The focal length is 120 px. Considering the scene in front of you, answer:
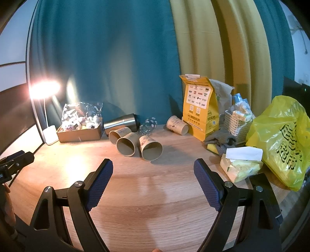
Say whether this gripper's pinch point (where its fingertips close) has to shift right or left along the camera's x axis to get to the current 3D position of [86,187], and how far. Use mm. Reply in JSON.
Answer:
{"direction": "left", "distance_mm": 49}

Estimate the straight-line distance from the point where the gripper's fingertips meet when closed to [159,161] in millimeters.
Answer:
267

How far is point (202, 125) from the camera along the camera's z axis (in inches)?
16.93

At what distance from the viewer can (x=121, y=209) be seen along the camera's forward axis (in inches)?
8.84

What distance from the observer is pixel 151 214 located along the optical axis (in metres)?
0.215

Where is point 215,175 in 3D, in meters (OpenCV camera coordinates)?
(0.050, 0.039, 0.081)

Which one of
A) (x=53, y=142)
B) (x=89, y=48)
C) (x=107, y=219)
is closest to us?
(x=107, y=219)

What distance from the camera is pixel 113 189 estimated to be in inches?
11.05

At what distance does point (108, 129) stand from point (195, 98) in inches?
15.91

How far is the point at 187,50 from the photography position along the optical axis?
1.600 ft

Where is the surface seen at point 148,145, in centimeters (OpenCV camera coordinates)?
(-1.4, 6.5, 41.5)

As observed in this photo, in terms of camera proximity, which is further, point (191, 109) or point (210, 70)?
point (210, 70)

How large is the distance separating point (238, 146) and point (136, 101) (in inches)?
20.23

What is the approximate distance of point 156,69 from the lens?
1.723ft

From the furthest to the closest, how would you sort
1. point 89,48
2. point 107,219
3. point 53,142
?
1. point 53,142
2. point 89,48
3. point 107,219

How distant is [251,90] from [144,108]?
1.986ft

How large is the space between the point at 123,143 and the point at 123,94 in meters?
0.263

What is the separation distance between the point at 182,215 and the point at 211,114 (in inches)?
14.09

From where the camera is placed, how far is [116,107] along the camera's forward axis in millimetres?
606

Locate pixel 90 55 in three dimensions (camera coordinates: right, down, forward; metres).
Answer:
(-0.302, -0.345, 0.442)

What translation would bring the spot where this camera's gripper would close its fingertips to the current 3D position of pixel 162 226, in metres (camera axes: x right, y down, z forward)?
(0.019, 0.172, 0.056)

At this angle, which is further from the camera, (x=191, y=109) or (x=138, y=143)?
(x=191, y=109)

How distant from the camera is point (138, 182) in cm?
30.6

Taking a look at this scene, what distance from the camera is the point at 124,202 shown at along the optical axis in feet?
0.804

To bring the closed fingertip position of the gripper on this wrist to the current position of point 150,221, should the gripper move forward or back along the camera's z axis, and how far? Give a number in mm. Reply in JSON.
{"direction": "forward", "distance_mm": 70}

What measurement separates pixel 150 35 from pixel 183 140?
509 mm

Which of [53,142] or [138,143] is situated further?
[53,142]
